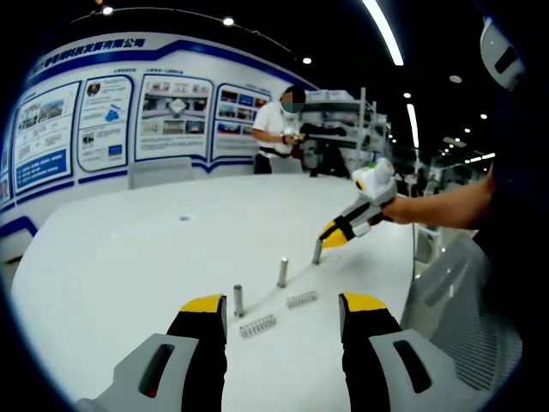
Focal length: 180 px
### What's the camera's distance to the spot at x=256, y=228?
Maybe 0.518 metres.

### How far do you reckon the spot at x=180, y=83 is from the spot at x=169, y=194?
Looks like 1.787 metres.

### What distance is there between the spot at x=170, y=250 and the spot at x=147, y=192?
I'd say 0.608 metres.

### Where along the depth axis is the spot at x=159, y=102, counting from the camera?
Roughly 1.482 metres.

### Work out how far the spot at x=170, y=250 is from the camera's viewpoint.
0.356 metres.

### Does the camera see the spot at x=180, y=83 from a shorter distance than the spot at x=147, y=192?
Nope

